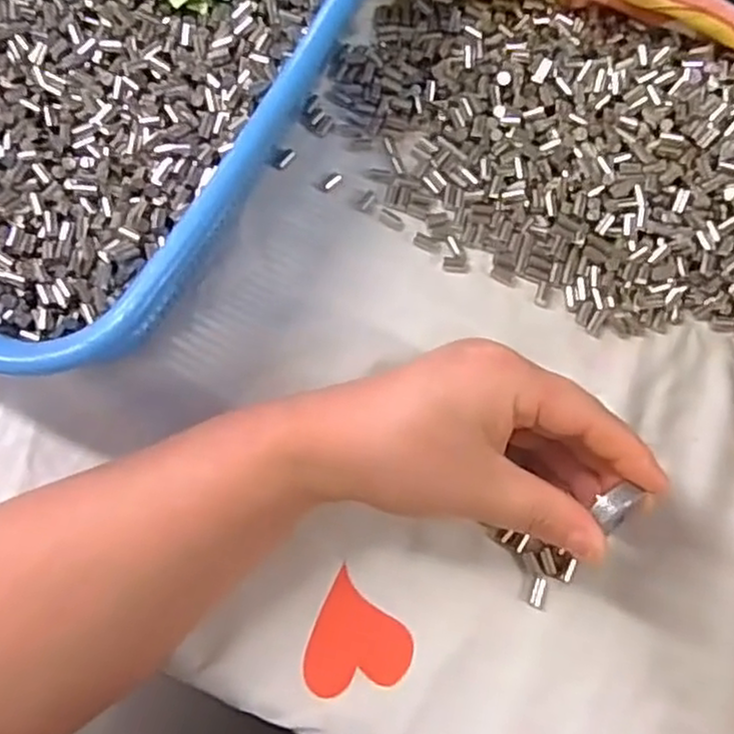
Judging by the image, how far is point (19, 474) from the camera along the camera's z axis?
0.30 m

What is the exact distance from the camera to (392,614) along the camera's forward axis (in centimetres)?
30.0

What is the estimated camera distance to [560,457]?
290 millimetres

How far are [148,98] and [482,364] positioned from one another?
20.3 cm

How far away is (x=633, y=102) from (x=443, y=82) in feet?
0.30

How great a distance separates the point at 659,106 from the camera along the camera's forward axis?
328 millimetres

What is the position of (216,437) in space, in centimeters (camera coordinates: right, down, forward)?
(-5.4, 2.4, 25.7)

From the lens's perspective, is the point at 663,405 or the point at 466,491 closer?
the point at 466,491

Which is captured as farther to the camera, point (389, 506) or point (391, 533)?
point (391, 533)

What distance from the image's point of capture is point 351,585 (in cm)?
30.3

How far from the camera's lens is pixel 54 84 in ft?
1.08

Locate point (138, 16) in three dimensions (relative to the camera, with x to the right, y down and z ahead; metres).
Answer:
(-0.110, -0.169, 0.329)

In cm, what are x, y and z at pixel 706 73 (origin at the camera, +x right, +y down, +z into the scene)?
(16.4, -14.3, 33.2)

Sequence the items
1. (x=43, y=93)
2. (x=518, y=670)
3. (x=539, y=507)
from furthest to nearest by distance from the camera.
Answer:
(x=43, y=93), (x=518, y=670), (x=539, y=507)

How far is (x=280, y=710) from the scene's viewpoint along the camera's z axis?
293 millimetres

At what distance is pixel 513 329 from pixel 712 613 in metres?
0.14

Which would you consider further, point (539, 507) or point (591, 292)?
point (591, 292)

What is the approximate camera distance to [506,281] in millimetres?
335

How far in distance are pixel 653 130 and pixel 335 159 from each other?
154 millimetres

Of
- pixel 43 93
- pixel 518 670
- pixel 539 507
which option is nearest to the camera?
pixel 539 507

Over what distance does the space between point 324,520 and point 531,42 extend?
0.25m

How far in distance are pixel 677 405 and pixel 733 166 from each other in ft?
0.38

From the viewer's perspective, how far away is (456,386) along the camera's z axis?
0.826 ft
